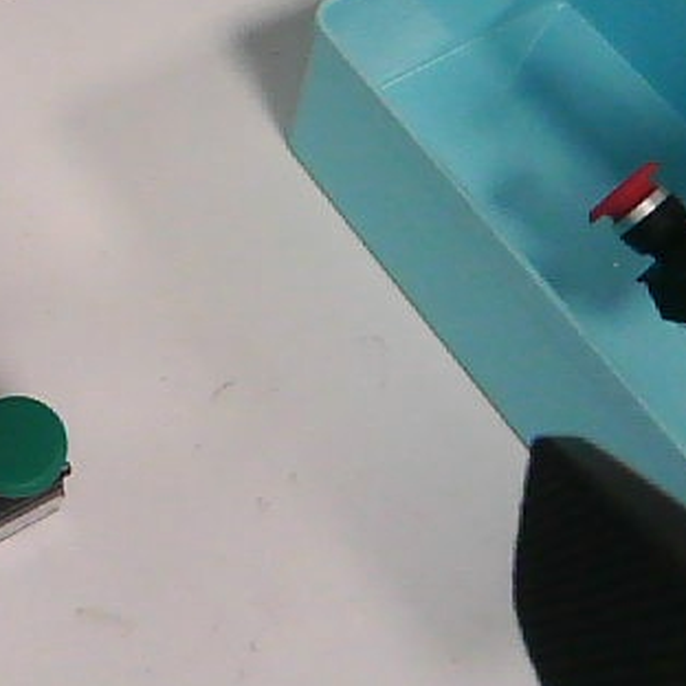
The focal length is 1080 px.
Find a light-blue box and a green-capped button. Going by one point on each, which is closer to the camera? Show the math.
Light-blue box: pixel (594, 38), depth ≈ 65.3 cm
Green-capped button: pixel (14, 440), depth ≈ 40.1 cm
Depths: 40.1 < 65.3
Closer: green-capped button
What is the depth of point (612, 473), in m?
0.098
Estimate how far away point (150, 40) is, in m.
0.601
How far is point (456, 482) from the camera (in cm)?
50.8
